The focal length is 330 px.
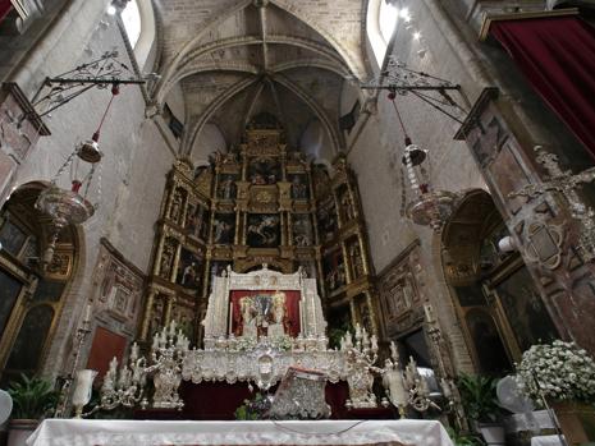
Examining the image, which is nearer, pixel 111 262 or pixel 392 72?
pixel 111 262

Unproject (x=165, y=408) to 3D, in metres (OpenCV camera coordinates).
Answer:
(-2.85, 3.99, 6.78)

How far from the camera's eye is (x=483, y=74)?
603 cm

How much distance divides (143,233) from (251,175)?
7.77 metres

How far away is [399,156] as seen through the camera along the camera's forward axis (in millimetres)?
11172

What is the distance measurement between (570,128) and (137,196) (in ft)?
38.7

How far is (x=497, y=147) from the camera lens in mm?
5555

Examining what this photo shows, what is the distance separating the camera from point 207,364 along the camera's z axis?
308 inches

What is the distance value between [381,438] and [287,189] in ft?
48.9

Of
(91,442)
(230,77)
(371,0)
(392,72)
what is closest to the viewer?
(91,442)

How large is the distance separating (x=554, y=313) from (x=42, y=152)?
9.68 metres

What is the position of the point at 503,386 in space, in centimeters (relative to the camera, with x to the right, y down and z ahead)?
(335, 271, 585)

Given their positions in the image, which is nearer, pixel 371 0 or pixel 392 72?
pixel 392 72

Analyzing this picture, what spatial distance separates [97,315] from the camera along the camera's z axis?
855cm

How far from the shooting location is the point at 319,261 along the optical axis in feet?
50.0

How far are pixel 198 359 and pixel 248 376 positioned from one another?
130 cm

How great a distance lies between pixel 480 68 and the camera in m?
6.10

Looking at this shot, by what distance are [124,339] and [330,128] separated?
45.0ft

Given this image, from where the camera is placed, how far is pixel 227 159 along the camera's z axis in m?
18.2

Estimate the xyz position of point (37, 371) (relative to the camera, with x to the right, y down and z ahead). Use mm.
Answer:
(-6009, 3431, 6958)

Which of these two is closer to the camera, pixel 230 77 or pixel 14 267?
pixel 14 267

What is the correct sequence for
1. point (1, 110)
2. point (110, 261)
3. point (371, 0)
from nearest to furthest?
point (1, 110)
point (110, 261)
point (371, 0)

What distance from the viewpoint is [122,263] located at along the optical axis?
1013 cm
